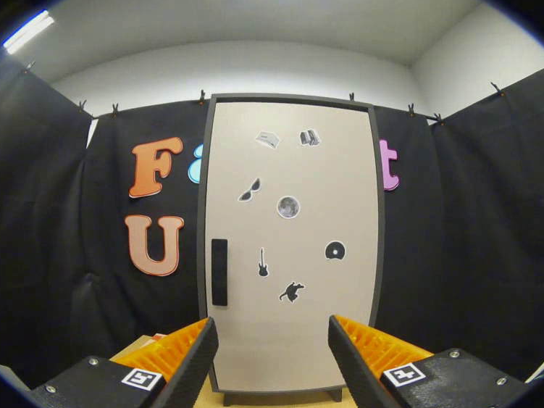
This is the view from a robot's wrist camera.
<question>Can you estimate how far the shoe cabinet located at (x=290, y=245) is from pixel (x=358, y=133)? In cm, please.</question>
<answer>roughly 32.4 cm</answer>
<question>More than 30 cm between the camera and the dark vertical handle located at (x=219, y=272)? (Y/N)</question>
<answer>Y</answer>
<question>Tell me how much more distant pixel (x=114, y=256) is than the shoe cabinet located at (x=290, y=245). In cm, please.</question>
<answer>roughly 52.1 cm</answer>
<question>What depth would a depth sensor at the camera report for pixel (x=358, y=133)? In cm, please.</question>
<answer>roughly 49.6 cm</answer>
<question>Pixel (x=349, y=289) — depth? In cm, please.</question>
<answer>roughly 44.6 cm</answer>
